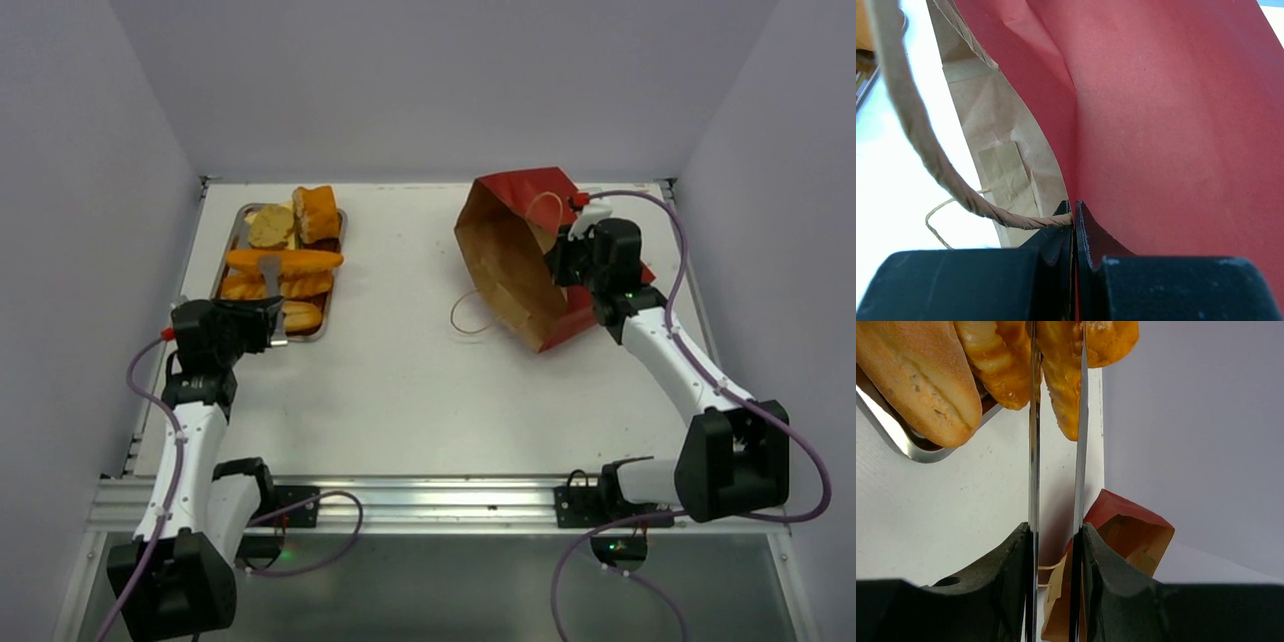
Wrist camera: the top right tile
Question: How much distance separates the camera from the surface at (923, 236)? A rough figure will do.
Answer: Roughly 14 in.

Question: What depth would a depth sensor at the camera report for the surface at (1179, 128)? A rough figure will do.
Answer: Roughly 10 in.

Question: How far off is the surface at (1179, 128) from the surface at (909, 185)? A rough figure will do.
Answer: Roughly 14 in.

